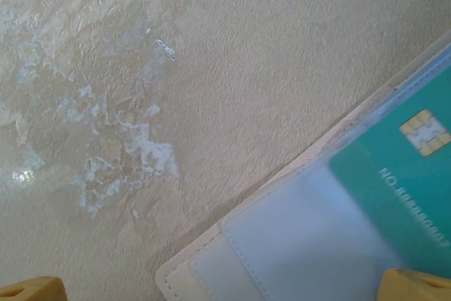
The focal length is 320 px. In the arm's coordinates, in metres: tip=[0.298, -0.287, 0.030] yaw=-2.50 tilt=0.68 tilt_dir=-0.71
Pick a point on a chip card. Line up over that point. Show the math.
Chip card: at (422, 182)
Going straight down, the gripper lands at: (225, 280)
Offset right in the picture ≈ 0.063 m
Offset up in the picture ≈ 0.031 m
Picture right, in the arm's axes = (cos(yaw), sin(yaw)) = (cos(-2.50), sin(-2.50)) = (-0.801, -0.598)
Picture up, in the arm's axes = (-sin(yaw), cos(yaw)) = (0.598, -0.801)
Move = offset right × picture right + offset up × picture up = 0.063 × (-0.801, -0.598) + 0.031 × (0.598, -0.801) = (-0.032, -0.063) m
Goal = tip + move = (0.298, -0.287) + (-0.032, -0.063) = (0.266, -0.350) m
Distance to move = √((-0.032)² + (-0.063)²) = 0.071 m
Lined up to begin with (within 0.02 m)? 0.071 ≥ 0.02, so no
